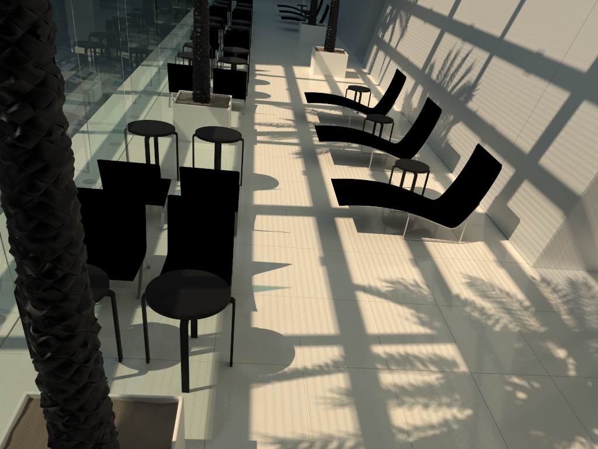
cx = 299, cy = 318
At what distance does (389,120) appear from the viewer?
1023 cm

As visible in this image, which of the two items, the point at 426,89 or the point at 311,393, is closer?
the point at 311,393

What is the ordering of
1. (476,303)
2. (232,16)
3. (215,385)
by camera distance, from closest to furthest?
(215,385)
(476,303)
(232,16)

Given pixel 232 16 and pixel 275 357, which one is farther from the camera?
pixel 232 16

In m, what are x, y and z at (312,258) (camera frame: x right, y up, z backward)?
(0.16, 0.77, -6.38)

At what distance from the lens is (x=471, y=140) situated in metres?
9.20

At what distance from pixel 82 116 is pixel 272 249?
2.88m

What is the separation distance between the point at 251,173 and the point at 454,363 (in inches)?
197

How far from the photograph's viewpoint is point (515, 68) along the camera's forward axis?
27.3 ft

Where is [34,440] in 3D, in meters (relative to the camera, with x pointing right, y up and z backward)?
(-1.56, -0.71, -3.01)

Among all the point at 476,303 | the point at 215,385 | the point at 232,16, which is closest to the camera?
the point at 215,385

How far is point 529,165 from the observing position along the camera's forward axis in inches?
291

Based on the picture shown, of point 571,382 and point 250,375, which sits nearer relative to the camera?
point 250,375

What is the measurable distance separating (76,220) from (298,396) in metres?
2.87

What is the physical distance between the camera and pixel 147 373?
14.5ft

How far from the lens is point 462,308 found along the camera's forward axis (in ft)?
19.1

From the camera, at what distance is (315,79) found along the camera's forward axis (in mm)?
15012

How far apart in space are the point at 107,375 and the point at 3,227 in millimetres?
1534

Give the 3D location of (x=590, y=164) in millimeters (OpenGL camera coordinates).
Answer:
(3571, 1897, -6246)

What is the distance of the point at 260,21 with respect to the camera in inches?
959

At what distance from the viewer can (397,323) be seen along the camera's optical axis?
17.9 feet

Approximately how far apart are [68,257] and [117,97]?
17.6ft

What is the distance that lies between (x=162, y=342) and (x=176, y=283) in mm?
804
